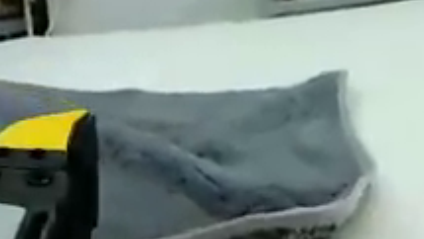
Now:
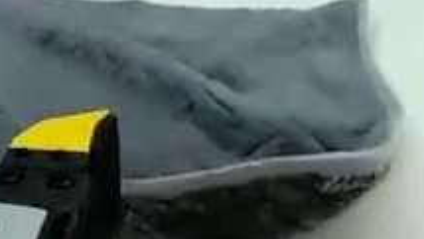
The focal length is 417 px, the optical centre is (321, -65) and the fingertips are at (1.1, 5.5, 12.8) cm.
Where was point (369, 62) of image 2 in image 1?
[349, 129]
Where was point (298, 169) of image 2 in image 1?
[270, 224]
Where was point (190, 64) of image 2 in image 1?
[181, 144]
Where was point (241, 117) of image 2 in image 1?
[227, 189]
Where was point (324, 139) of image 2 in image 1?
[302, 201]
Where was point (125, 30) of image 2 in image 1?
[120, 117]
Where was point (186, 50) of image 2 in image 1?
[178, 132]
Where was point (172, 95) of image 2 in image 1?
[166, 172]
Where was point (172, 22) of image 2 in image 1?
[165, 108]
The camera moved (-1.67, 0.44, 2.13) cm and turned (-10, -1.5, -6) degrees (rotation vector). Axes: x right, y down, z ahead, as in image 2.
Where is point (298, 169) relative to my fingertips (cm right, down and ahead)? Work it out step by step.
Same point in image 1: (270, 224)
Lens distortion: too large to triangulate
Depth by eye ≈ 11.8 cm
Right of the camera ≈ -0.8 cm
Down from the camera ≈ 7.5 cm
From the fingertips = (right, down, depth) - fingertips = (-0.8, 7.5, 11.8) - (1.1, 5.5, 12.8) = (-1.9, 2.0, -1.0) cm
Is that point where the fingertips would close? no
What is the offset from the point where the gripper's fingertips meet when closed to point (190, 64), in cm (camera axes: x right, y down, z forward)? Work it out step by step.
Same point in image 1: (181, 144)
Lens distortion: too large to triangulate
Depth by eye ≈ 25.7 cm
Right of the camera ≈ -8.7 cm
Down from the camera ≈ 8.5 cm
From the fingertips = (right, down, depth) - fingertips = (-8.7, 8.5, 25.7) - (1.1, 5.5, 12.8) = (-9.8, 3.0, 12.9) cm
Is that point where the fingertips would close? no
